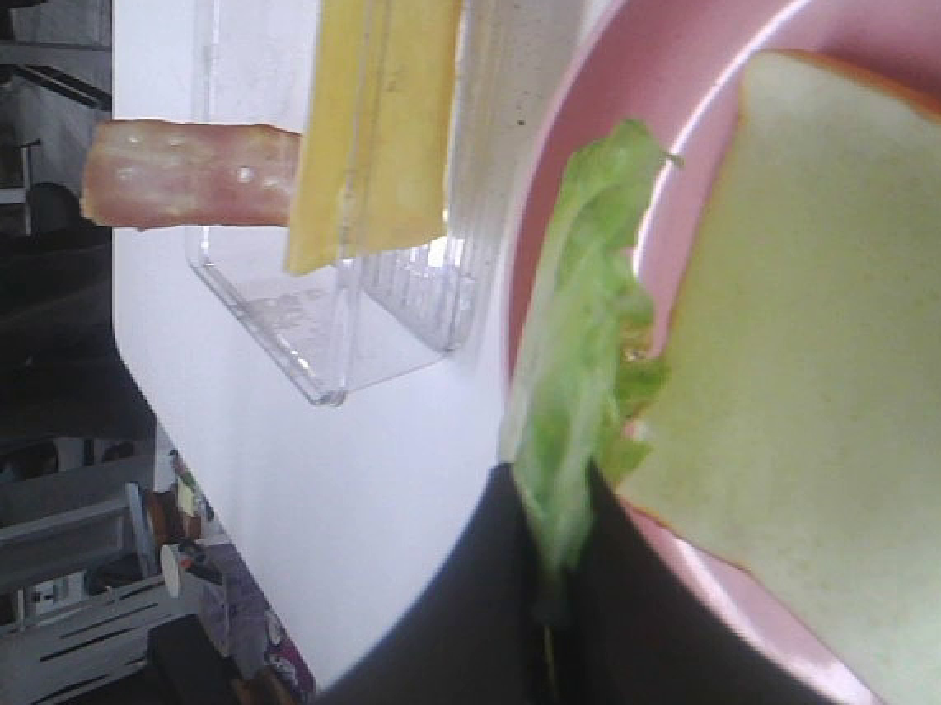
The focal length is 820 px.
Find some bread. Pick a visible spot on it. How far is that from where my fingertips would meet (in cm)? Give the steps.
Where the fingertips would meet: at (528, 520), depth ≈ 12.0 cm
Bread: at (859, 369), depth ≈ 14.4 cm
Forward = object depth − fingertip depth = 14.4 − 12.0 = 2.4 cm
Right of the fingertips ≈ 5.8 cm
Down from the fingertips ≈ -2.0 cm
Distance = √(forward² + right² + down²) = √(2.4² + 5.8² + (-2.0)²) = 6.6 cm
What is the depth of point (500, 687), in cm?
6.7
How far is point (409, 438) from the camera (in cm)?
32.3
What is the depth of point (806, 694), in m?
0.064
